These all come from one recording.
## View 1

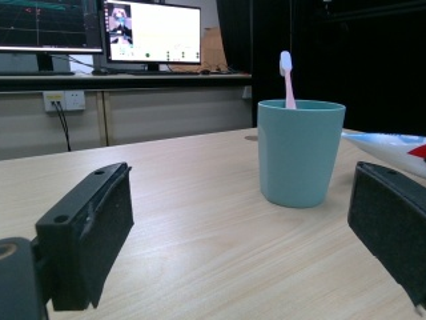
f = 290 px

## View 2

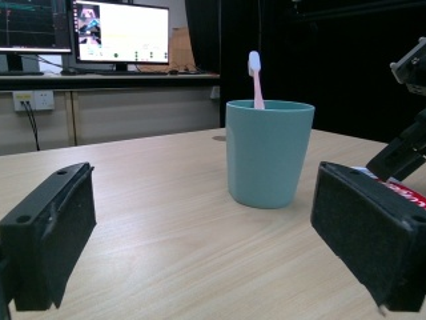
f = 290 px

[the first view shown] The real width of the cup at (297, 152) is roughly 75 mm.
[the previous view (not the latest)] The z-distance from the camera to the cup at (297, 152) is 272 mm.
